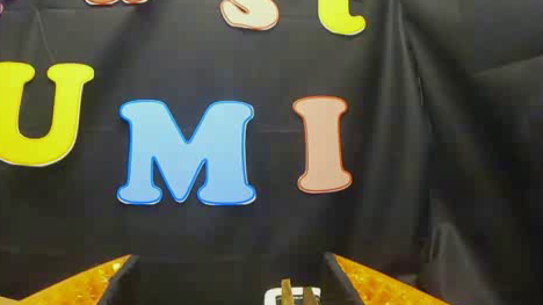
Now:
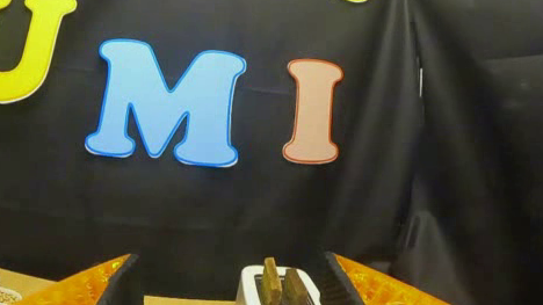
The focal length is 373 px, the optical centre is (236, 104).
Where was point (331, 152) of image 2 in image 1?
[344, 179]
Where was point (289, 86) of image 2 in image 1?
[297, 124]
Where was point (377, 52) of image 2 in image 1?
[380, 79]
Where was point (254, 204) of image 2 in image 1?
[277, 234]
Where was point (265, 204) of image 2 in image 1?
[287, 234]
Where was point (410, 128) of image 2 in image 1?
[419, 147]
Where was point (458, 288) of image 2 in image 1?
[486, 295]
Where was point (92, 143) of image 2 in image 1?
[123, 194]
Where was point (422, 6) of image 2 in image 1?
[416, 27]
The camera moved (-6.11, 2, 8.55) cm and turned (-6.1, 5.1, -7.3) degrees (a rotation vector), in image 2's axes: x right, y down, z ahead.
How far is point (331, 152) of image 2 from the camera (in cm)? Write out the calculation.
Same point in image 1: (344, 179)
Lens distortion: too large to triangulate
Depth by eye: about 94.2 cm
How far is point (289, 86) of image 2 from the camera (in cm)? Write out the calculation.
Same point in image 1: (297, 124)
Lens distortion: small
Without the rotation = (297, 124) rotated by (6.1, -5.1, 7.3) degrees = (263, 90)
Disparity in x = 263 - 289 = -26 px
Pixels from centre = 263 - 236 = 27 px
Depth = (focal length * move right - pixels from centre * move ahead) / disparity = (373 * (-6.11) - 27 * 8.55) / (-26) = (-2279.03 - 230.85) / (-26) = -2509.88 / (-26) = 96.5 cm
